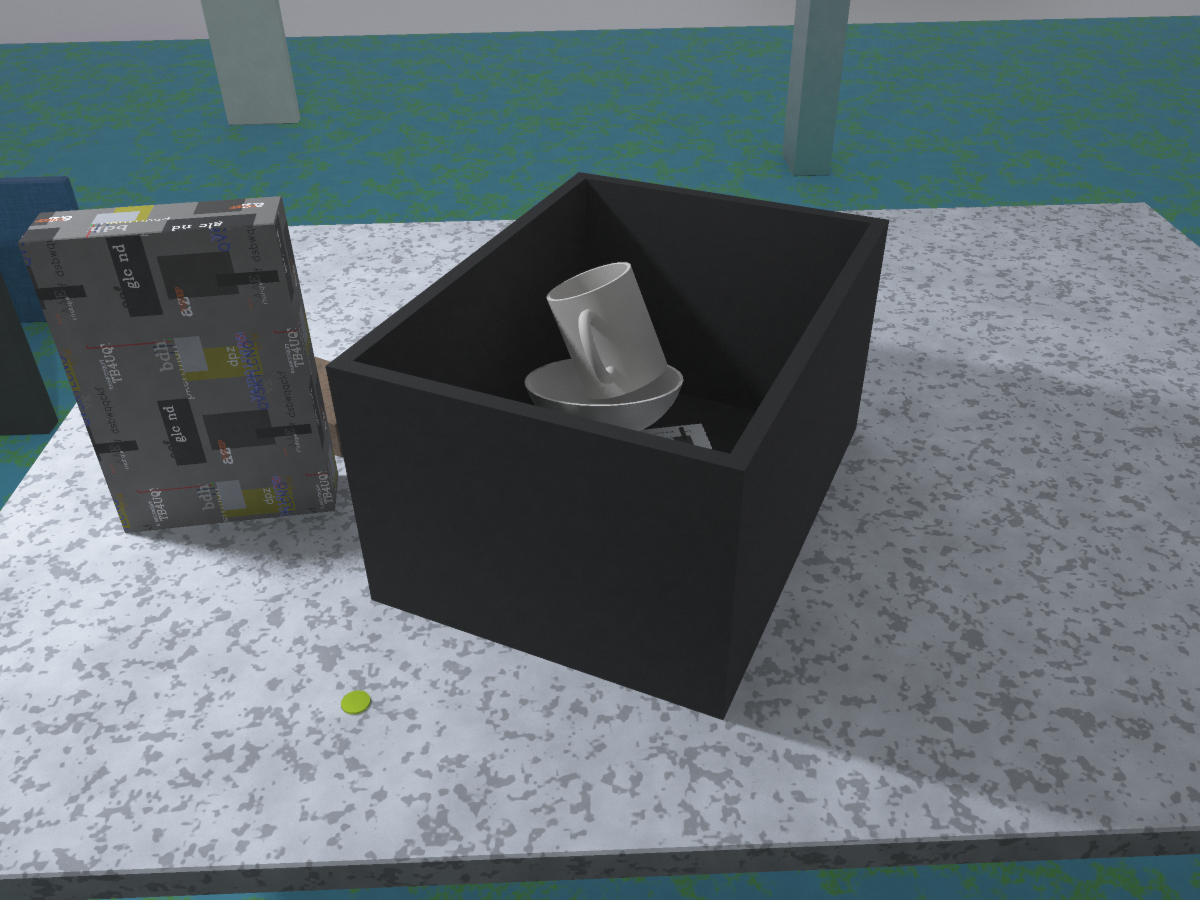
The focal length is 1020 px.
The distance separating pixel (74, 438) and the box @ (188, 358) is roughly 0.294 metres.
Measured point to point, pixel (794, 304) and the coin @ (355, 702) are 0.528 metres apart.
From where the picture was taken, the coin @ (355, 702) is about 0.739 metres away.
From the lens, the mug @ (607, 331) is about 0.846 metres away.
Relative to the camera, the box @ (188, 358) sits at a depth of 0.814 metres.
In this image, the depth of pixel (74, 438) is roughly 1.023 metres.
